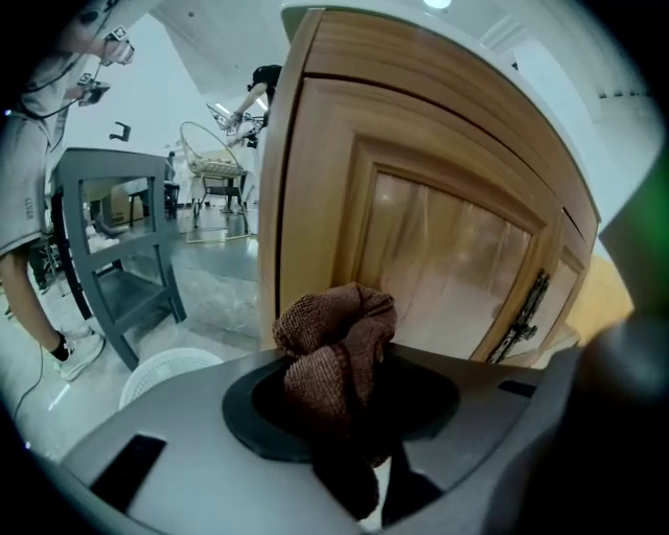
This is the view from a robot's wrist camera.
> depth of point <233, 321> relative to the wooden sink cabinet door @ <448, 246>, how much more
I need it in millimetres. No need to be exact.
Around 536 millimeters.
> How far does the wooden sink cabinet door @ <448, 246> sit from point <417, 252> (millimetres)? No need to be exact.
Around 25 millimeters.
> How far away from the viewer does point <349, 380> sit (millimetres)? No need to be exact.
Around 72 millimeters.
